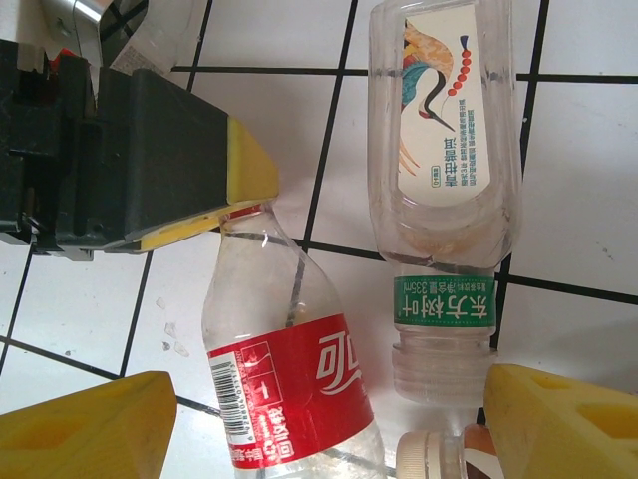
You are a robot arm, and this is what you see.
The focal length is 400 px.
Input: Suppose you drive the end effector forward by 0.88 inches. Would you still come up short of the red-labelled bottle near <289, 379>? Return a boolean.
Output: true
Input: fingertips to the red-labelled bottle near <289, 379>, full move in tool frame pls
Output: 0.5 inches to the left, 1.4 inches down, 1.5 inches forward
